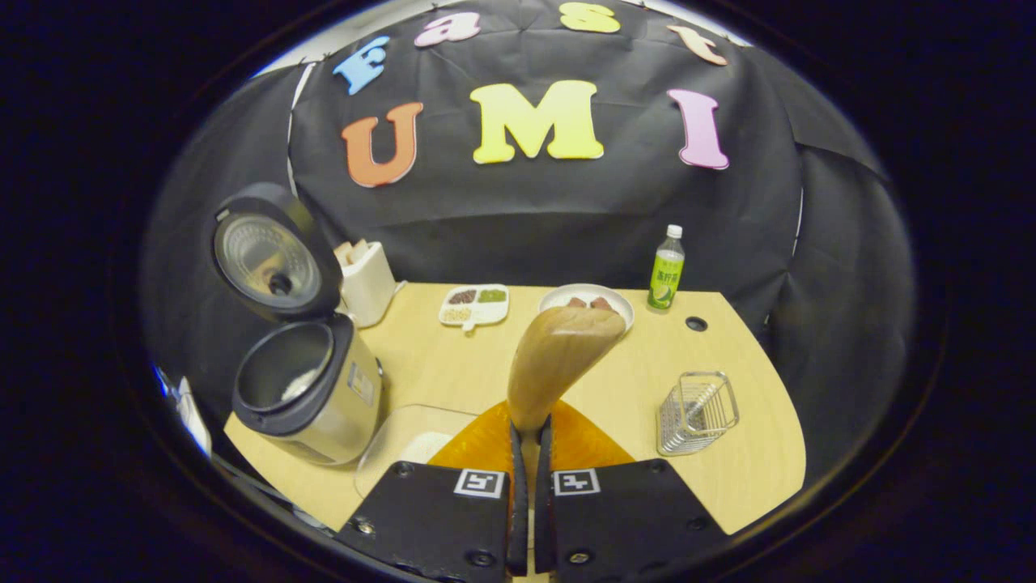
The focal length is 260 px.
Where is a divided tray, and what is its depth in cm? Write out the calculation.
Position in the image: (475, 306)
Opposite edges: (440, 309), (509, 306)
Span in the image = √((509 − 440)² + (309 − 306)²) = 69 px
Actual span ≈ 16.1 cm
Depth = focal length × actual span / span in the image = 260 × 16.1 / 69 = 60.7 cm
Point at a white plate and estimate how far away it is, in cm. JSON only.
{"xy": [587, 297], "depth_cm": 58.8}
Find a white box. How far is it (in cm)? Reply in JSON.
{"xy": [366, 280], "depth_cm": 50.0}
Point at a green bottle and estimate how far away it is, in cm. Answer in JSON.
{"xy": [667, 280], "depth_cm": 47.5}
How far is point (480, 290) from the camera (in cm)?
64.8
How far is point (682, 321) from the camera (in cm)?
48.5
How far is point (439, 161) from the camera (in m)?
0.619
